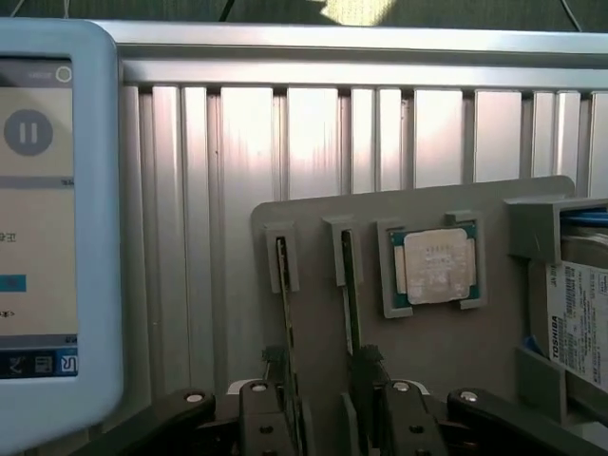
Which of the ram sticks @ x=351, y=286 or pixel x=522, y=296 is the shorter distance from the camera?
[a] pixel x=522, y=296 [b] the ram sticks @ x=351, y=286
[b]
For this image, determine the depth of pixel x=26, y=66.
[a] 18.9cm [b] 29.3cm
[a]
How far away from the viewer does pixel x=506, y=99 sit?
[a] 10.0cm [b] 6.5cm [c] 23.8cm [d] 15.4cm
[c]
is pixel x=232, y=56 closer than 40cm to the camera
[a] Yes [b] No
[a]
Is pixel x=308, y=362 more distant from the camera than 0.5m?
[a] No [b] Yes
[a]
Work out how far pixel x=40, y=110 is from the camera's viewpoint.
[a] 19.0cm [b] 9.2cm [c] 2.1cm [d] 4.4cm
[a]
